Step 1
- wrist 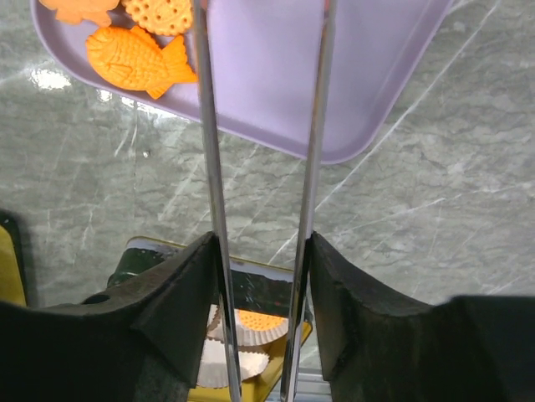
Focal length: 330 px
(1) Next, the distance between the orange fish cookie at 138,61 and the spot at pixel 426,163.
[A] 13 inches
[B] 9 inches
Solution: [B]
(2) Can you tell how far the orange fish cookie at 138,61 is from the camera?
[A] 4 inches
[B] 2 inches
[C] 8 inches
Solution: [C]
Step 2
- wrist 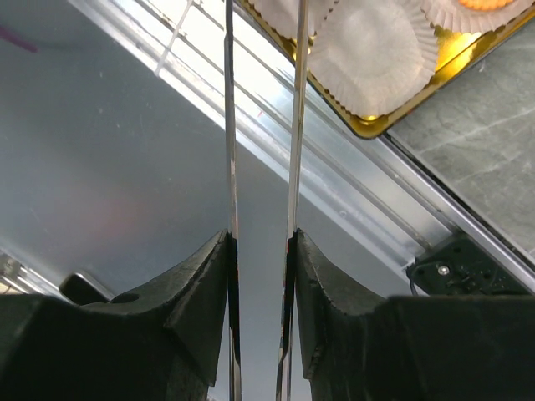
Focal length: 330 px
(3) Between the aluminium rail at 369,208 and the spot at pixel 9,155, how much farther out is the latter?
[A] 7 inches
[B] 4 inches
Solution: [B]
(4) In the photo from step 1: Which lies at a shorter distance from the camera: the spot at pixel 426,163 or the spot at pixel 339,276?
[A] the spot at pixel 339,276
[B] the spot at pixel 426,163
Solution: [A]
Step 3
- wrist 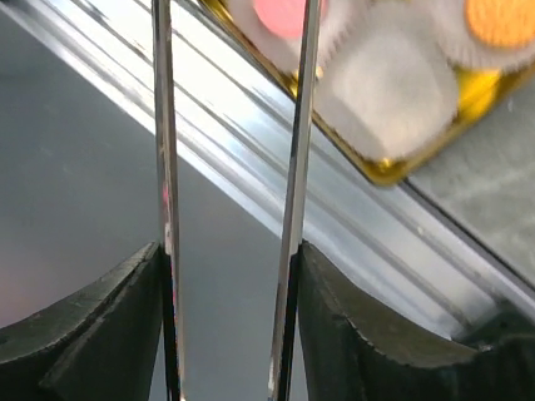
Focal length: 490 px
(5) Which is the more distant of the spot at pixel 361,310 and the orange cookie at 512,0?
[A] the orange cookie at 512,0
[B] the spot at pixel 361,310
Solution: [A]
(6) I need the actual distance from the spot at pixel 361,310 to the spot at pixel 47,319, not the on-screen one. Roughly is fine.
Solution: 2 inches.
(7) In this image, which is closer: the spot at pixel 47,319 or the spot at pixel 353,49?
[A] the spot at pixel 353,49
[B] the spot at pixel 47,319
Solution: [B]
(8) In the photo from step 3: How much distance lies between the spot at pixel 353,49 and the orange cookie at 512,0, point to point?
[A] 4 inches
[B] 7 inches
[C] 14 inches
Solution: [A]
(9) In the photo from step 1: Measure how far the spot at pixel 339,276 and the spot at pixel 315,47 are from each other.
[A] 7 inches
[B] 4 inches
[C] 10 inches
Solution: [A]
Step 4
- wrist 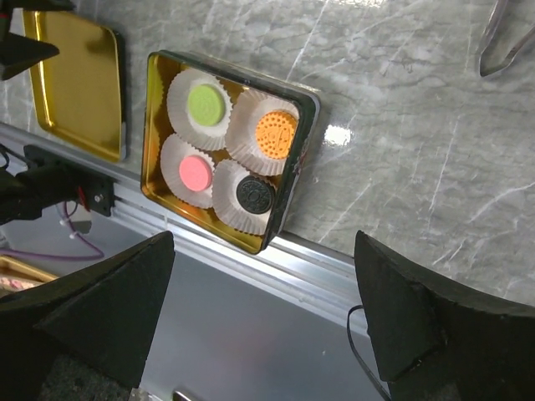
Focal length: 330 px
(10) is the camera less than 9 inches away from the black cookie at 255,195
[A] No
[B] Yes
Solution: [A]
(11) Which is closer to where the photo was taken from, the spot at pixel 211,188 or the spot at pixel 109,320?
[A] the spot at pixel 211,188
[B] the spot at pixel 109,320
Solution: [B]
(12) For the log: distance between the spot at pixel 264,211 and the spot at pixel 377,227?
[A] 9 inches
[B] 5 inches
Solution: [B]
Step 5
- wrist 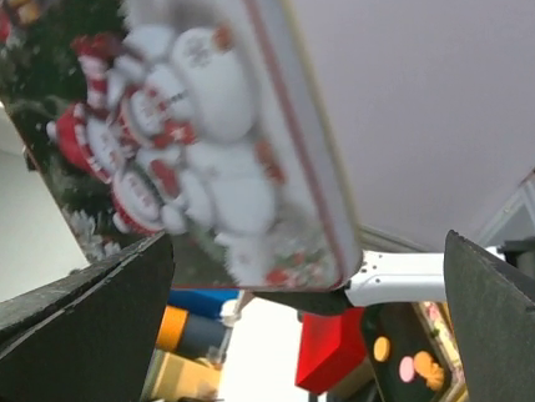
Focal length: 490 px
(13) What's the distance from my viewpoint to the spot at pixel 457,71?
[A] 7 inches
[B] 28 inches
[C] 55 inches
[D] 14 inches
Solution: [B]
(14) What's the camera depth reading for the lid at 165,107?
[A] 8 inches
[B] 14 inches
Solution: [A]
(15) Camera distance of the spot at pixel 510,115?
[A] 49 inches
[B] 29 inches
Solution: [B]
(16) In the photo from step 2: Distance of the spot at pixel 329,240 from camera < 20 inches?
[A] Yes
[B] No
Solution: [A]
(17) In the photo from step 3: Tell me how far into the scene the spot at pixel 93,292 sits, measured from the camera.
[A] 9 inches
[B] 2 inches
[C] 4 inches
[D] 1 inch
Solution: [C]
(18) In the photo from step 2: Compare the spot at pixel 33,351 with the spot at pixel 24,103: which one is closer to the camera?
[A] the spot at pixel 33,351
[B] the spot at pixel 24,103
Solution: [A]
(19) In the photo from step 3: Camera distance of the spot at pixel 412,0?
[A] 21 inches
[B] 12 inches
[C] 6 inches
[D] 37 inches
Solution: [B]
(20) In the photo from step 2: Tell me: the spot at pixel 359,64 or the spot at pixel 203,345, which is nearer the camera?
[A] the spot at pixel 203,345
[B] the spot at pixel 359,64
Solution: [A]
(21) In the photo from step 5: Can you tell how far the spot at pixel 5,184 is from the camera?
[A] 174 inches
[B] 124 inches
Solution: [B]
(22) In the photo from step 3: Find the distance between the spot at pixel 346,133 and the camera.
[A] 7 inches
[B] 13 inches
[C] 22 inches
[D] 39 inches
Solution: [B]
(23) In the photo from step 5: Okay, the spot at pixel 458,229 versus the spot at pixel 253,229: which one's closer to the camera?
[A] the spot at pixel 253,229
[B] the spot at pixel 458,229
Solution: [A]
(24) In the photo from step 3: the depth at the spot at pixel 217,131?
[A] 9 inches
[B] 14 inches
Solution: [B]
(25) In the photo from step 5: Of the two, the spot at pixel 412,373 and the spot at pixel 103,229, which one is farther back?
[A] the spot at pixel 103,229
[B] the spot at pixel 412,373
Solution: [B]
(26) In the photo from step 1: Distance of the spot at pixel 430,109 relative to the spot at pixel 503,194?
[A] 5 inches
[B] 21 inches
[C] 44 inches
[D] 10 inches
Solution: [A]
